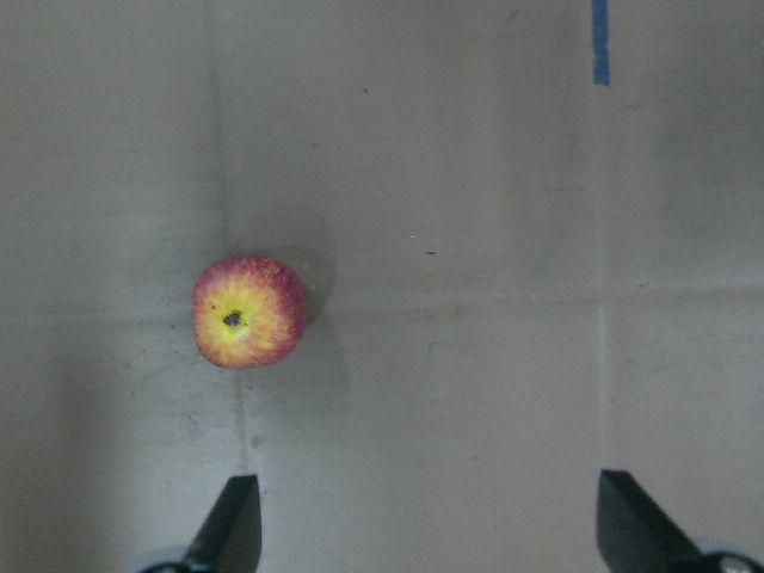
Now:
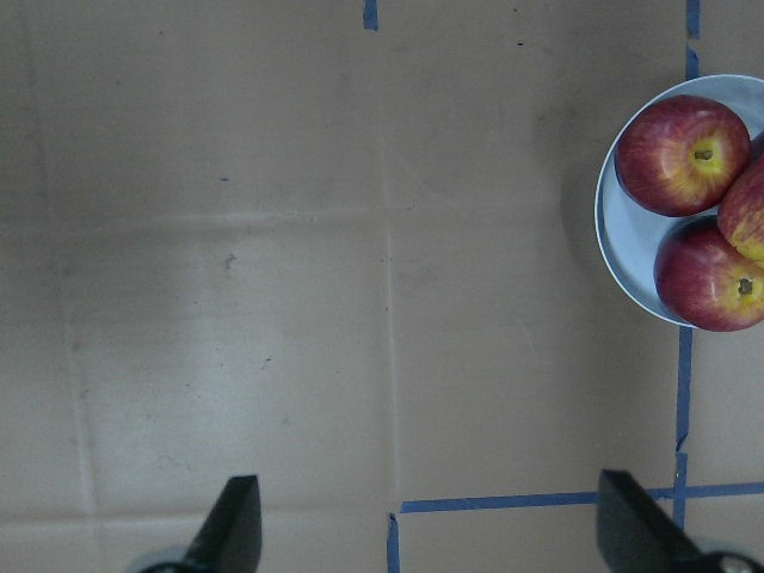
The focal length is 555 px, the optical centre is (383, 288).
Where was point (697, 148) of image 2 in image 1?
out of view
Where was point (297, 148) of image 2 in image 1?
[515, 217]
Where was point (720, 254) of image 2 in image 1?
out of view
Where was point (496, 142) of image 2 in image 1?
[741, 210]
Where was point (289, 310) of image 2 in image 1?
[499, 401]
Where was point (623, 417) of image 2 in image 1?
out of view
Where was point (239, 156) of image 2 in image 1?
[448, 227]
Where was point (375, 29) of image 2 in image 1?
[606, 84]
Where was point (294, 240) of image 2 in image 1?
[507, 321]
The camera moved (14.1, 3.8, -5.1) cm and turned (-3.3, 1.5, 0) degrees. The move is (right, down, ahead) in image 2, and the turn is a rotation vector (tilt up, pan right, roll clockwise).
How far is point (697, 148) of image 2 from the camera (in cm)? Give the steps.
Same point in image 1: out of view, so can't triangulate
Estimated depth ≈ 34.9 cm
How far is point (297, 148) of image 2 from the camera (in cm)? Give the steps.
Same point in image 1: (515, 217)
Lens distortion: small
Corrected for the turn = (515, 217) rotated by (3.3, -1.5, 0) degrees = (501, 185)
Shift in x = 501 - 297 = 204 px
Pixels from centre = 501 - 383 = 118 px
Depth = (focal length * move right - pixels from centre * move ahead) / shift = (555 * 14.1 - 118 * (-5.1)) / 204 = (7825.5 - (-601.8)) / 204 = 8427.3 / 204 = 41.3 cm
